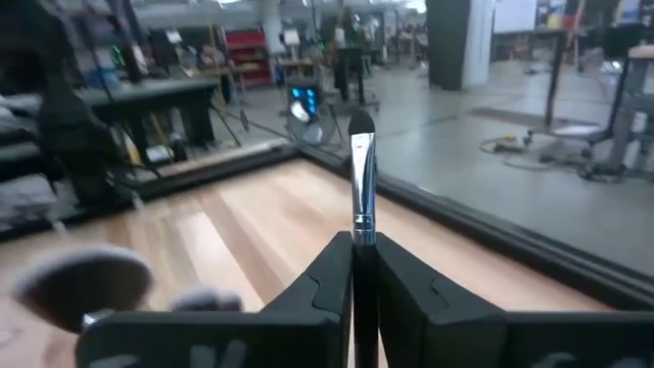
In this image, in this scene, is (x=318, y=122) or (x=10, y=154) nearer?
(x=10, y=154)

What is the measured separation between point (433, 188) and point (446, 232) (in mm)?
2166

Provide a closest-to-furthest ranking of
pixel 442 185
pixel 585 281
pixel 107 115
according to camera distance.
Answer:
pixel 585 281 < pixel 107 115 < pixel 442 185

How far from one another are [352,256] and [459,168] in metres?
2.87

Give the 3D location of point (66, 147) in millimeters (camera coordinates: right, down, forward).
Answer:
(-369, -54, 464)

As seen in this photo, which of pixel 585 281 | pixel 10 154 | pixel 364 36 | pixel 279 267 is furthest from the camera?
pixel 364 36

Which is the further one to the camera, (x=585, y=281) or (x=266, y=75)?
(x=266, y=75)

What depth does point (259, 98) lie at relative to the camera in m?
5.33

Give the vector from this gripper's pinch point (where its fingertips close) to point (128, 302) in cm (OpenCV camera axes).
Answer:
(-12.5, 4.8, 8.0)

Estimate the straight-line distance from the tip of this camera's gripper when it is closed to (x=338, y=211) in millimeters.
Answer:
355

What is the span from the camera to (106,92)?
81.0 centimetres

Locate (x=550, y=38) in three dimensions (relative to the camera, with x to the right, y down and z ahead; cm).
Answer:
(181.7, -120.6, 269.0)

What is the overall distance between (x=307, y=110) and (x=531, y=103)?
294.3 centimetres

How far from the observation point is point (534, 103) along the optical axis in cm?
420.4

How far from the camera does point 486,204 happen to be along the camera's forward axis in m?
2.17

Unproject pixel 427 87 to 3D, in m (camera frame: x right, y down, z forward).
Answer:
(1.673, -1.654, 5.576)

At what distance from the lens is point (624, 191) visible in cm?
213.9

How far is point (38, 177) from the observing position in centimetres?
72.1

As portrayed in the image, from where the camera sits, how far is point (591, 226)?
184.6 centimetres

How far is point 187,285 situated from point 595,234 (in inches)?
84.44

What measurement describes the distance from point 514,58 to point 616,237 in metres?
3.99

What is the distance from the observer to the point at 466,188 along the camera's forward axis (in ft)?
7.88

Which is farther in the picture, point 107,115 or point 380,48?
point 380,48

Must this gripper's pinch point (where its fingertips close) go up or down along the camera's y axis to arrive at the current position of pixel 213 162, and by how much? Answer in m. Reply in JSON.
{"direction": "up", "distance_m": 0.067}

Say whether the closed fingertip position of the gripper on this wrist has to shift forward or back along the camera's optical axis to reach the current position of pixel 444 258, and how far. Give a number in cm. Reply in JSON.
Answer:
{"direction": "forward", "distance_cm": 23.5}

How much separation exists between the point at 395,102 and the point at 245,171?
16.039 feet

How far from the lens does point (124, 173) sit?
22.61 inches
